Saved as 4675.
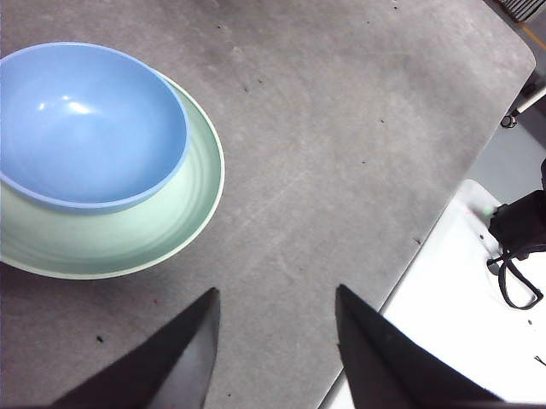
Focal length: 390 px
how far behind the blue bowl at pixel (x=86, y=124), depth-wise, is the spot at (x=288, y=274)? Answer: 5.1 centimeters
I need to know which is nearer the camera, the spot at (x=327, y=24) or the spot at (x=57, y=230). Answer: The spot at (x=57, y=230)
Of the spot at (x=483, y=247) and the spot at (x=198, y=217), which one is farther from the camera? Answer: The spot at (x=483, y=247)
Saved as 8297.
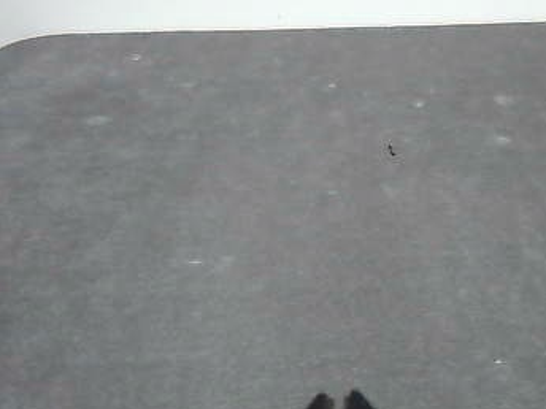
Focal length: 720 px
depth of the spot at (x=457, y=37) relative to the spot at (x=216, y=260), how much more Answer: 29.0 centimeters
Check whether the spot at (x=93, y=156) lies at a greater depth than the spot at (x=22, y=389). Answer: Yes
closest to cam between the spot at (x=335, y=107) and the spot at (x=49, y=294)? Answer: The spot at (x=49, y=294)
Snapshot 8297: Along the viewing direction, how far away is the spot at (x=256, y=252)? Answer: 37.6 centimeters
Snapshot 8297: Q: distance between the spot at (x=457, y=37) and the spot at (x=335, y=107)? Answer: 19.3 centimeters
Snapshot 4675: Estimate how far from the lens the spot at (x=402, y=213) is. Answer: 43.6 centimeters
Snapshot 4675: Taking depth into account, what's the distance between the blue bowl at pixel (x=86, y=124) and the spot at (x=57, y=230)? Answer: 8.7 centimeters
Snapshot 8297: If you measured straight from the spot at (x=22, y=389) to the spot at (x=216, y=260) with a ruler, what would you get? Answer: 11.1 centimeters
